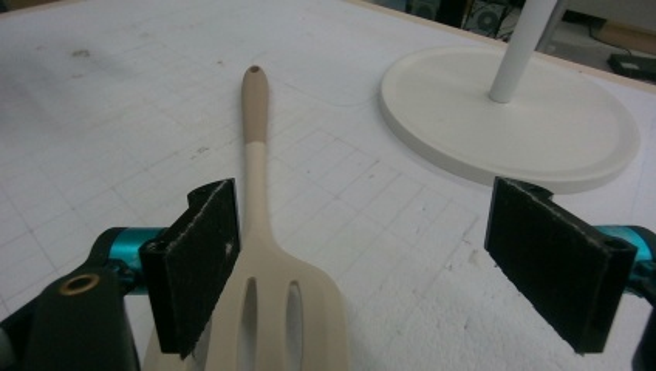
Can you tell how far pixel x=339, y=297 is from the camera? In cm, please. 17.0
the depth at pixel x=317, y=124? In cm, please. 27.7
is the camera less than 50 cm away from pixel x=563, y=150 Yes
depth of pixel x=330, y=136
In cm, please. 26.5
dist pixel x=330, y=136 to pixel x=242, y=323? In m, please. 0.156
